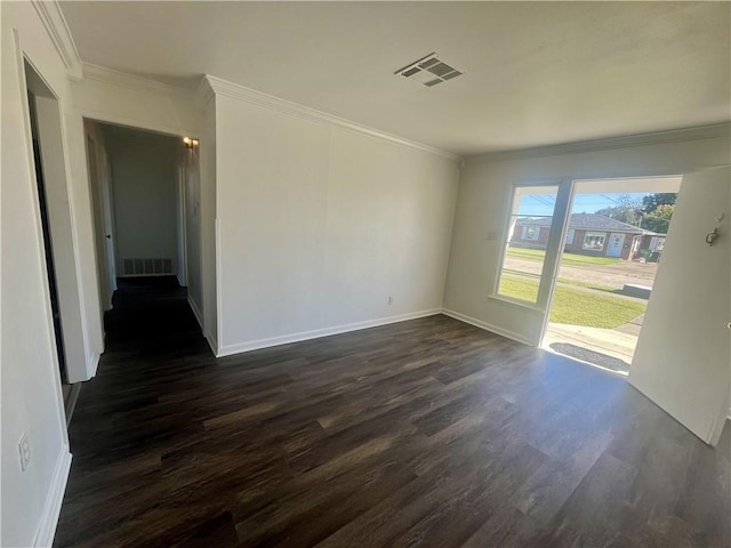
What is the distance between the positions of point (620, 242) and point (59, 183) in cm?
563

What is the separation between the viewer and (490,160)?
14.7ft

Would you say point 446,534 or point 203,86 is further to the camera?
point 203,86

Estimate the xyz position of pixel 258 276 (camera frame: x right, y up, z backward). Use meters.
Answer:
(-1.14, -0.03, -3.25)

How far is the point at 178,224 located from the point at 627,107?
21.4ft

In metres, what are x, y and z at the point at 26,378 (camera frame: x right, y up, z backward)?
(-1.45, -0.45, -1.30)

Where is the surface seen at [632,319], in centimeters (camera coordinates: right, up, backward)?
(347, -59, -395)

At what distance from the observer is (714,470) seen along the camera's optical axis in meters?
2.09

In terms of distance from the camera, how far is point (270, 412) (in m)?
2.34

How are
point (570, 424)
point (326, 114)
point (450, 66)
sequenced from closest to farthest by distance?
point (450, 66) < point (570, 424) < point (326, 114)

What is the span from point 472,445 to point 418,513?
72 cm

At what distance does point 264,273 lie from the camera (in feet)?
10.8

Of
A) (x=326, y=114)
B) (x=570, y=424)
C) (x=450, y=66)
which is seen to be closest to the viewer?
(x=450, y=66)

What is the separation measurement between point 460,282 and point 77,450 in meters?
4.71

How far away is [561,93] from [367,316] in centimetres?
321

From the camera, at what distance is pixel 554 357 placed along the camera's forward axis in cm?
374

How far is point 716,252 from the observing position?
2.51m

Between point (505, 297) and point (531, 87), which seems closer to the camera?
point (531, 87)

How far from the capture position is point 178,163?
16.7 feet

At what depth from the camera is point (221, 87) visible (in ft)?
8.66

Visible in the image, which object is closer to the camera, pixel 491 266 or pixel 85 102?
pixel 85 102

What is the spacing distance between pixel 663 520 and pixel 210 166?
166 inches

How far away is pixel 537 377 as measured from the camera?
322cm
